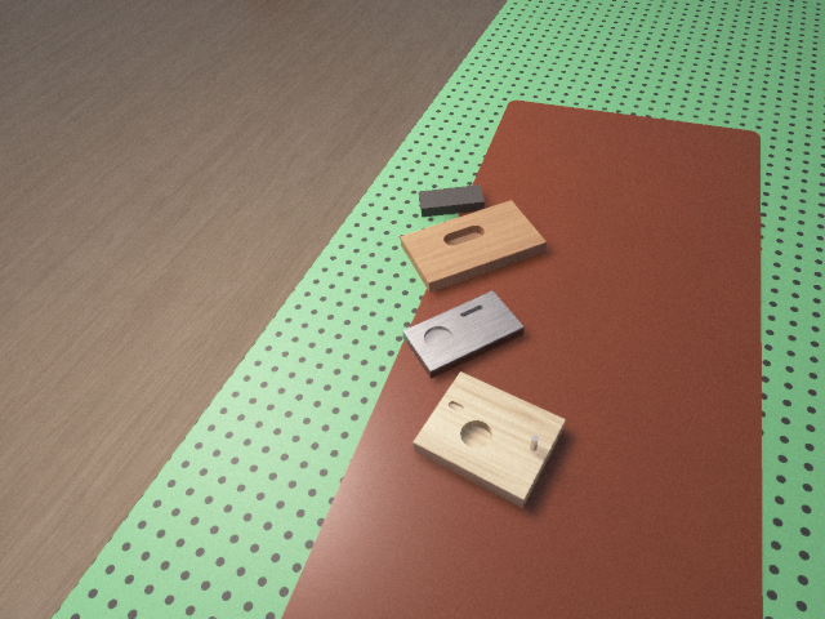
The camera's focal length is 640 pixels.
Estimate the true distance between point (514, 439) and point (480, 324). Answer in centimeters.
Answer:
11 centimeters
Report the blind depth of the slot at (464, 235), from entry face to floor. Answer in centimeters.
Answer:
1 centimeter
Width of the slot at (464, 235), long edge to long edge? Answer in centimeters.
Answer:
2 centimeters
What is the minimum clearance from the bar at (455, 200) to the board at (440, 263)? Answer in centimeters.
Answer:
1 centimeter
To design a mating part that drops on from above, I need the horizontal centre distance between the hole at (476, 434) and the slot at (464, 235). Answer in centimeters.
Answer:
22 centimeters
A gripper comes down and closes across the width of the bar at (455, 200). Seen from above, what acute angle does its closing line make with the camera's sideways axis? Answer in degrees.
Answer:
88°
